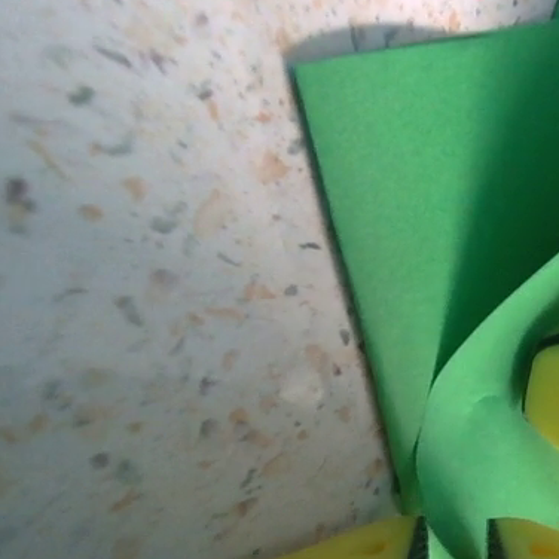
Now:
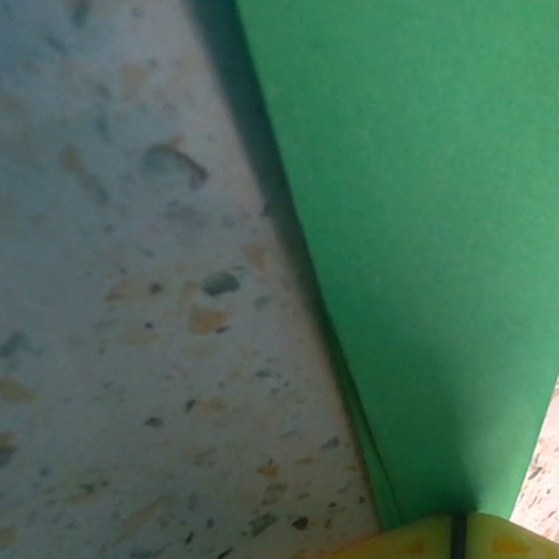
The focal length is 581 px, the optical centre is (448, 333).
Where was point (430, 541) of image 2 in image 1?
on the gripper
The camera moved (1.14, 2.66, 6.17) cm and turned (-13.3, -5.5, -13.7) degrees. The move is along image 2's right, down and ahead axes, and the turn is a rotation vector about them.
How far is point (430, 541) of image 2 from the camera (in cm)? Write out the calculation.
Match in image 1: it moves with the camera, so can't triangulate
Depth ≈ 7.9 cm
